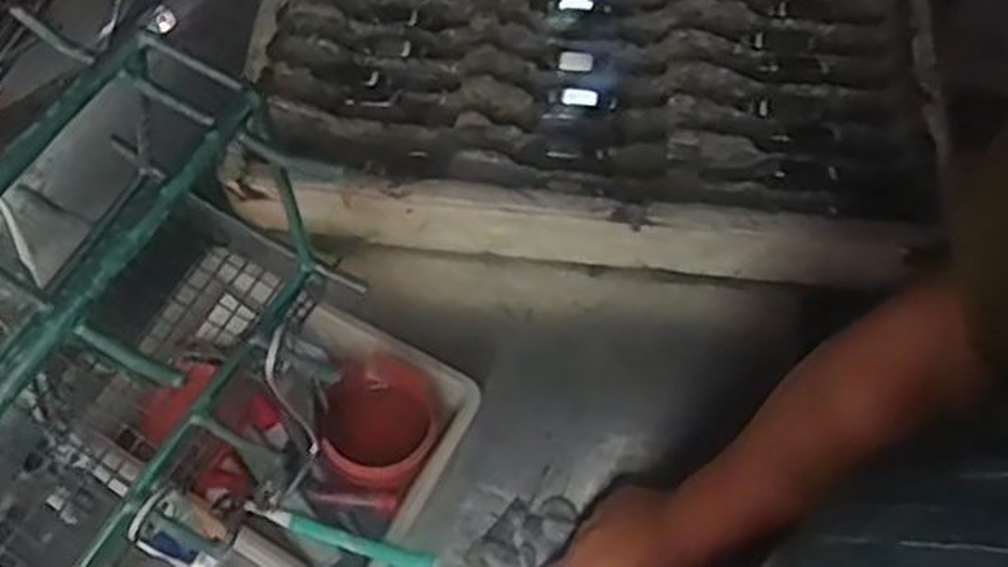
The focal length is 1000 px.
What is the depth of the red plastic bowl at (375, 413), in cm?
72.6
